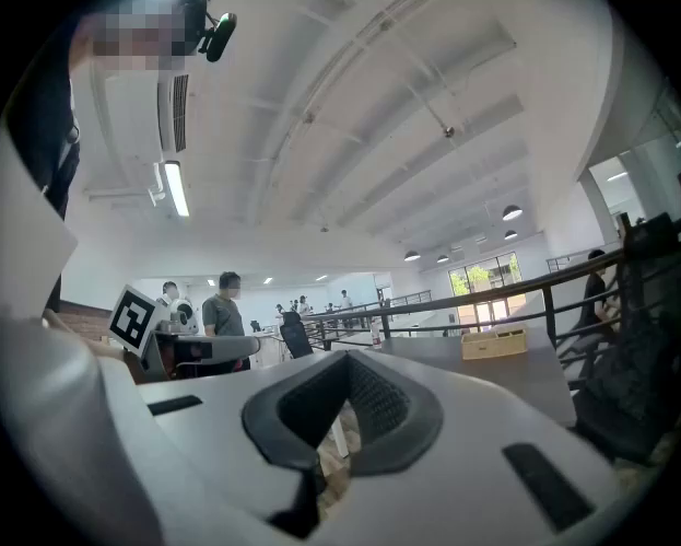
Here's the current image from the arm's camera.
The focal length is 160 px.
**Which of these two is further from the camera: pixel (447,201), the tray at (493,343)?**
pixel (447,201)

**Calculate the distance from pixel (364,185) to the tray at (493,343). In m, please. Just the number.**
3.93

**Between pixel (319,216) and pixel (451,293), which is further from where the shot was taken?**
pixel (451,293)

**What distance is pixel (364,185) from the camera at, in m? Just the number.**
3.64

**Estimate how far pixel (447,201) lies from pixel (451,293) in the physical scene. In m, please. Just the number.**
3.28

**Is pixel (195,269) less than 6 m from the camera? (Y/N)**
Y

